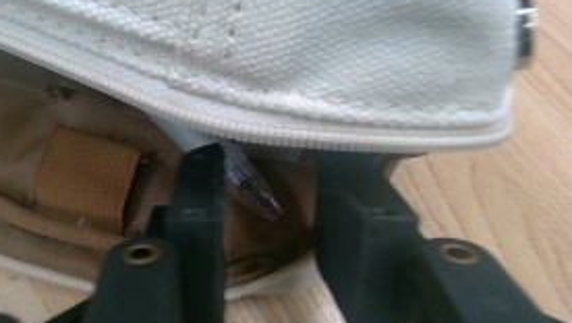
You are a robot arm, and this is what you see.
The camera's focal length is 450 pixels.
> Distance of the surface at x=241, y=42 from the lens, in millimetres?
61 mm
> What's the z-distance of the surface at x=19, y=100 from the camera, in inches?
5 in
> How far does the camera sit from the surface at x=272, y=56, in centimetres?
6 cm
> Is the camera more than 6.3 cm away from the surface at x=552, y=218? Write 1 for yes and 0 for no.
1
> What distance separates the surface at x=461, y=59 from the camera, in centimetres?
7 cm
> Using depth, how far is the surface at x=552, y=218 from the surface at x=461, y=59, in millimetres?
95 mm
